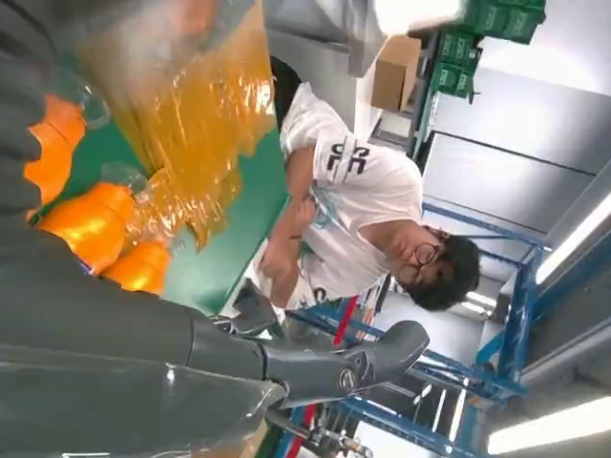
Checking: how far is the surface at 509,33 from my camera right now, in metres?
About 2.95m
How far away does the surface at 453,59 sit from the point where this was shot, in metres?
About 3.33m
Range to the surface at 397,174, in metres?
About 1.11m
camera to the surface at 451,83 distance pls
[metres]
About 3.47m
The surface at 397,174 to the surface at 453,59, how far, in metres?
About 2.73m
Where along the depth axis is the surface at 335,141, counting from the camera, in metres?
About 1.14m
Can you tell how far the surface at 375,183 is from the camera, in metres?
About 1.11m
does the surface at 343,246 exceed 2.8m in distance from the camera
No
